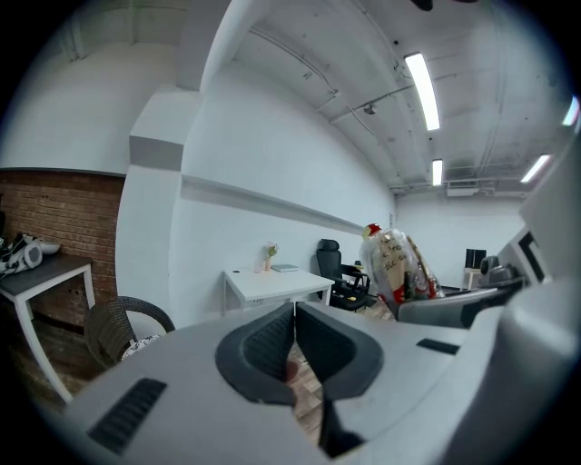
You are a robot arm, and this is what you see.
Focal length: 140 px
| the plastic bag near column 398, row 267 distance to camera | 5.1 in |
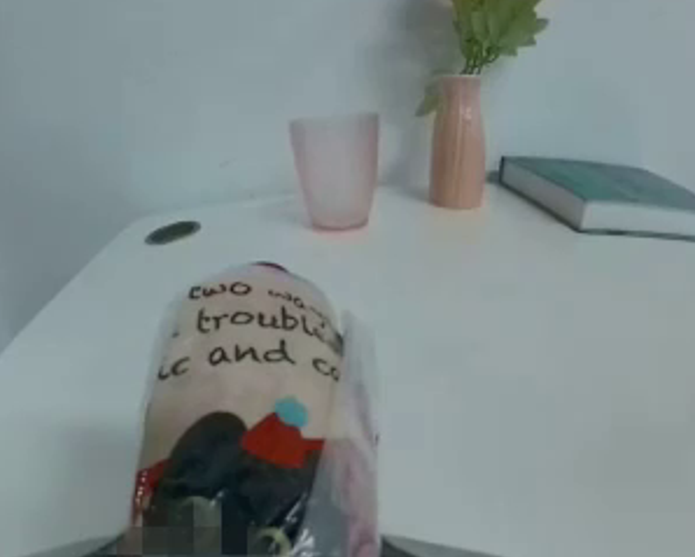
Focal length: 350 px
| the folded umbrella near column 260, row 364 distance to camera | 3.5 in |
